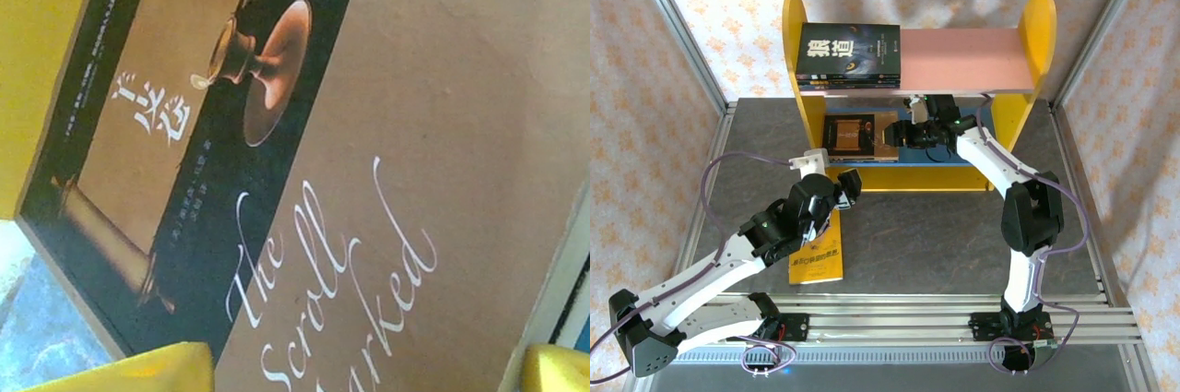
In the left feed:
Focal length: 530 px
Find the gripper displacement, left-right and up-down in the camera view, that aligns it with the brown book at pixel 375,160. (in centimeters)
0.1 centimeters to the right, 2.7 centimeters up

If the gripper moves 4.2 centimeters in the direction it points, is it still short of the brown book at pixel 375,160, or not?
no

